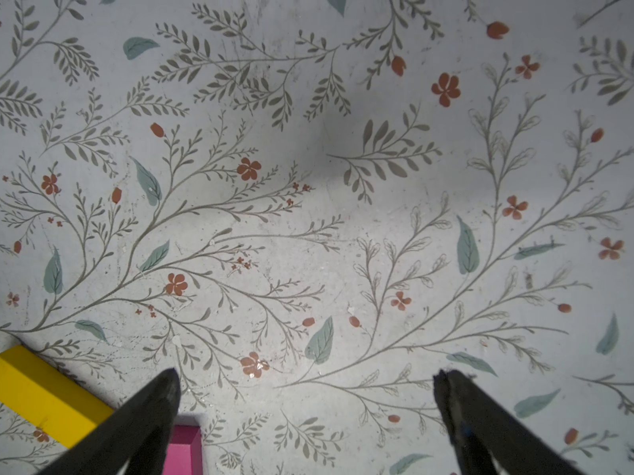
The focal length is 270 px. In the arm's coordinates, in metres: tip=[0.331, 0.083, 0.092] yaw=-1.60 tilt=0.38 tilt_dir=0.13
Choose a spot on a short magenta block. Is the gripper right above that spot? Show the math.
Short magenta block: pixel (184, 451)
Where the gripper would land: (324, 302)
Gap right in the picture: about -0.094 m
Gap up in the picture: about -0.097 m
Picture right, in the arm's axes = (cos(yaw), sin(yaw)) = (cos(-1.60), sin(-1.60)) = (-0.029, -1.000)
Picture up, in the arm's axes = (-sin(yaw), cos(yaw)) = (1.000, -0.029)
Move = gap right * picture right + gap up * picture up = -0.094 * (-0.029, -1.000) + (-0.097) * (1.000, -0.029) = (-0.094, 0.097) m
Goal = tip + move = (0.331, 0.083) + (-0.094, 0.097) = (0.237, 0.180) m
Length of the move = sqrt((-0.094)^2 + 0.097^2) = 0.135 m
Lined up (within 0.02 m)? 0.135 >= 0.02, so no
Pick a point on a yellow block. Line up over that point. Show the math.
Yellow block: pixel (46, 398)
Where the gripper would land: (324, 302)
Gap right in the picture: about -0.189 m
Gap up in the picture: about -0.065 m
Picture right, in the arm's axes = (cos(yaw), sin(yaw)) = (cos(-1.60), sin(-1.60)) = (-0.029, -1.000)
Picture up, in the arm's axes = (-sin(yaw), cos(yaw)) = (1.000, -0.029)
Move = gap right * picture right + gap up * picture up = -0.189 * (-0.029, -1.000) + (-0.065) * (1.000, -0.029) = (-0.060, 0.191) m
Goal = tip + move = (0.331, 0.083) + (-0.060, 0.191) = (0.271, 0.274) m
Length of the move = sqrt((-0.060)^2 + 0.191^2) = 0.200 m
Lined up before moving (within 0.02 m)? 0.200 >= 0.02, so no
